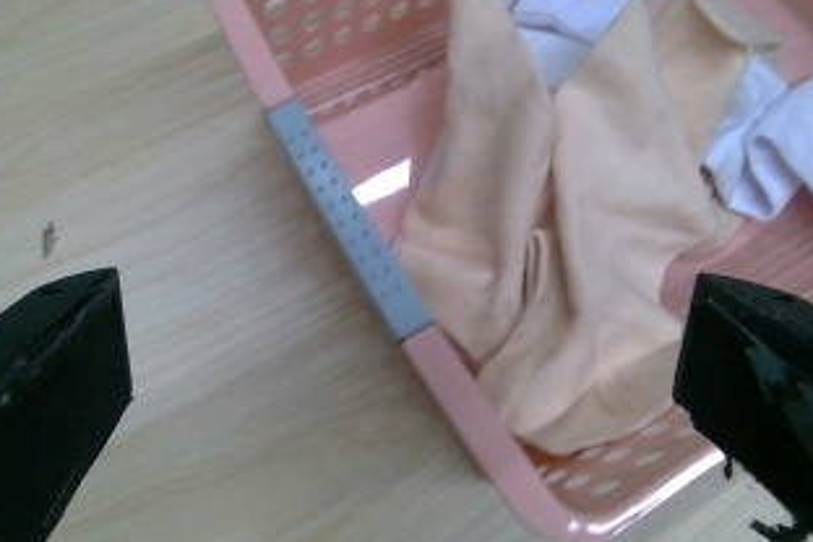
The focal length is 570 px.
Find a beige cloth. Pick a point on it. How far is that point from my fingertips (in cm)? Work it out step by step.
Where the fingertips would meet: pixel (397, 298), depth ≈ 11.4 cm
Beige cloth: pixel (566, 201), depth ≈ 21.1 cm
Ahead = object depth - fingertip depth = 21.1 - 11.4 = 9.7 cm
Right of the fingertips ≈ 7.2 cm
Down from the fingertips ≈ -3.0 cm
Straight-line distance = √(ahead² + right² + down²) = √(9.7² + 7.2² + (-3.0)²) = 12.4 cm
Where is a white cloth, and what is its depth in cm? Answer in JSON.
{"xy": [803, 136], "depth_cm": 24.5}
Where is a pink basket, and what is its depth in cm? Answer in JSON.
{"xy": [332, 11], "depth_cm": 23.6}
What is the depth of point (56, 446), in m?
0.071
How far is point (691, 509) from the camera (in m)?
0.217
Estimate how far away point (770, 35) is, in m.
0.276
